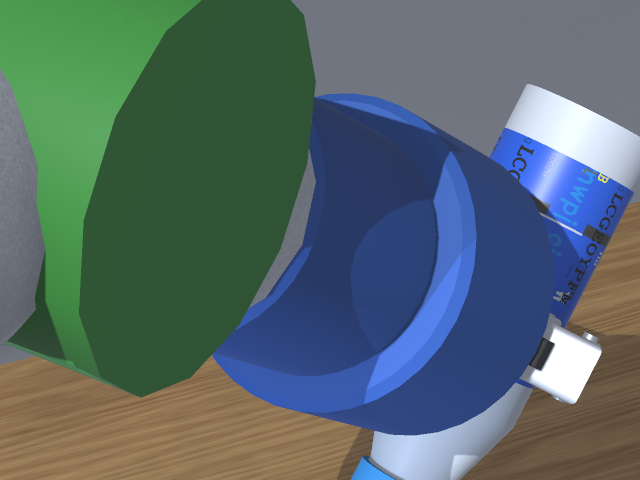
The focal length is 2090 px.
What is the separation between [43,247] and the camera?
37.4cm

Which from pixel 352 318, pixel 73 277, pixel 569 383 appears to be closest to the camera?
pixel 73 277

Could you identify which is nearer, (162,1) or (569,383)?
(162,1)

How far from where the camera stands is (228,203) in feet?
1.362

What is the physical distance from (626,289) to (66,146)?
2.438 feet

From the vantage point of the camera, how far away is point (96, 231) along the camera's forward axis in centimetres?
37.2

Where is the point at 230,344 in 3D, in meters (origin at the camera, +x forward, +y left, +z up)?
(0.486, 0.021, -0.024)

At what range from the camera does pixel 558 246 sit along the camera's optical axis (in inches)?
24.36

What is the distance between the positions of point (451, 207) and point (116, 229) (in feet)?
0.541

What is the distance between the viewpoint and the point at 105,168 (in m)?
0.368

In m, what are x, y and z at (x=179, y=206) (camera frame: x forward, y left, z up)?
(0.397, 0.027, 0.006)

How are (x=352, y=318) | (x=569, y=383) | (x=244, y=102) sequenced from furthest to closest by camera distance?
1. (x=569, y=383)
2. (x=352, y=318)
3. (x=244, y=102)

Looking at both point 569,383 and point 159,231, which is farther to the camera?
point 569,383

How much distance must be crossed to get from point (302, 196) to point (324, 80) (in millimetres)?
2486

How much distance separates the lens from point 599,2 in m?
3.101

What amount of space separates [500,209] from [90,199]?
7.87 inches

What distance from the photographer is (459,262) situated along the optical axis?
1.719 feet

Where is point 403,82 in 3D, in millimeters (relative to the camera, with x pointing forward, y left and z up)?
(2936, -118, 222)

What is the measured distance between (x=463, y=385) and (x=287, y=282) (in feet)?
0.318

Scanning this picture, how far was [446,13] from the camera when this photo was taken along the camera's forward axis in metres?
3.081

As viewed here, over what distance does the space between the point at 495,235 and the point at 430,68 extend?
2.440 m

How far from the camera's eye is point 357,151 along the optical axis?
49.4 cm
